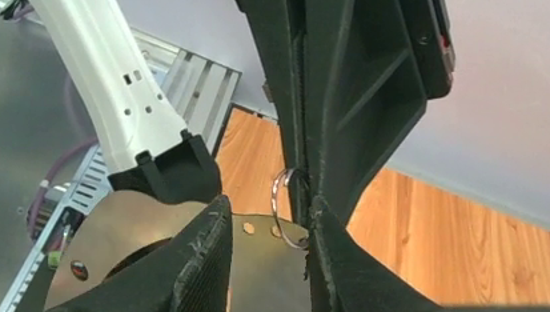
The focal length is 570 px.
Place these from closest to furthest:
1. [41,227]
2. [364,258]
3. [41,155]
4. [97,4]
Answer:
[364,258] < [97,4] < [41,227] < [41,155]

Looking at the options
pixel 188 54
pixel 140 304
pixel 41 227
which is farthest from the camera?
pixel 188 54

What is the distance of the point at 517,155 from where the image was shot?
0.819 m

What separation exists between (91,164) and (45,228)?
91 mm

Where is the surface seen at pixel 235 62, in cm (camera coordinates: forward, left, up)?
(79.9, 5.5, 13.1)

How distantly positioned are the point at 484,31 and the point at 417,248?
11.12 inches

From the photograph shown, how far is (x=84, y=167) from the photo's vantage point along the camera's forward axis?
62.3cm

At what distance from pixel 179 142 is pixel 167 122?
2.0 cm

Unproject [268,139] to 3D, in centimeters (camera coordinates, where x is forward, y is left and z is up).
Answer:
(75.1, 0.8, 2.2)

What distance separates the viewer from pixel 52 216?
1.890 ft

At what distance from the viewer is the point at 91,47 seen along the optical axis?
453 millimetres

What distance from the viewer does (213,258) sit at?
11.3 cm

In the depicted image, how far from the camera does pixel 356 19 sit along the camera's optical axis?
0.200 metres

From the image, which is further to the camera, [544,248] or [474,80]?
[544,248]

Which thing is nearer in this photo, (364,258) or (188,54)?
(364,258)

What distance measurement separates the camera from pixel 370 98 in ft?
0.627

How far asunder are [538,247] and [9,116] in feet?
2.310

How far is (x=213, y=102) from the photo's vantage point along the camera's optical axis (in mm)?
759

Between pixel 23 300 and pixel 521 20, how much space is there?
618mm

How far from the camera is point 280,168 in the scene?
2.371ft

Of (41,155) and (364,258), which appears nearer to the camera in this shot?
(364,258)

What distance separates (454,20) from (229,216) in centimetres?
63.1

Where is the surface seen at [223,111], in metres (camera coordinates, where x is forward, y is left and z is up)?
(0.752, 0.067, 0.059)
